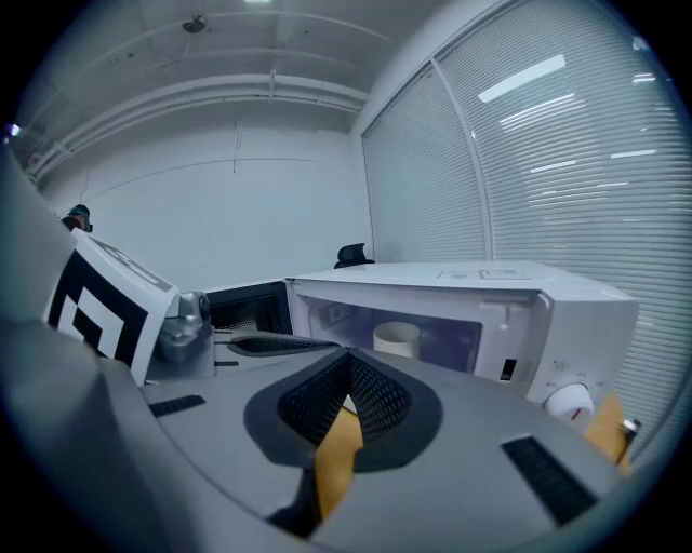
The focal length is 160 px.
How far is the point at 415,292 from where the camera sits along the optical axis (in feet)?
0.499

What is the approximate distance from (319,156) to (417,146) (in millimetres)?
1249

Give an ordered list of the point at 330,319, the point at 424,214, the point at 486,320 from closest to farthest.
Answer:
the point at 486,320 → the point at 330,319 → the point at 424,214

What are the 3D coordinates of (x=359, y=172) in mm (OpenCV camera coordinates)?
(131, -1157, 1707)

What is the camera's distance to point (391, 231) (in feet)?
4.609

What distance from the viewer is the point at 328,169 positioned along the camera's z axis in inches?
69.68

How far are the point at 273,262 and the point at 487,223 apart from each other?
5.740 ft

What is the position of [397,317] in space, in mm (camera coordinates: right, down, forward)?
(148, 134, 472)

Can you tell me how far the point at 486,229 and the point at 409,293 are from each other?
0.858 m

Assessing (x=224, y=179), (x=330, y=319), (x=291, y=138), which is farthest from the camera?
(x=291, y=138)

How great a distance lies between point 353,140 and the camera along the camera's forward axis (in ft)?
5.705

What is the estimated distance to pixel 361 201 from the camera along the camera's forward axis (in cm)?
175.0

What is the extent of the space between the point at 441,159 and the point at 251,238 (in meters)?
1.746

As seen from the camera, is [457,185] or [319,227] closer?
[457,185]

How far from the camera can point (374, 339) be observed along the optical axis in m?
0.269

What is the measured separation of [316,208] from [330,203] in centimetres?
18.1

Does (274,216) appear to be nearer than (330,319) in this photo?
No

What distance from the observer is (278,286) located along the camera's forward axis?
0.287 metres

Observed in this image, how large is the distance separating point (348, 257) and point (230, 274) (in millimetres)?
1203

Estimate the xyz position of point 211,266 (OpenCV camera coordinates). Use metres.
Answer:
(-1.361, -0.064, 1.350)

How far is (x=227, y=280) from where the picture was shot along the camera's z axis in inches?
55.89

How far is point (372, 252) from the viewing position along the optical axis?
1.711m
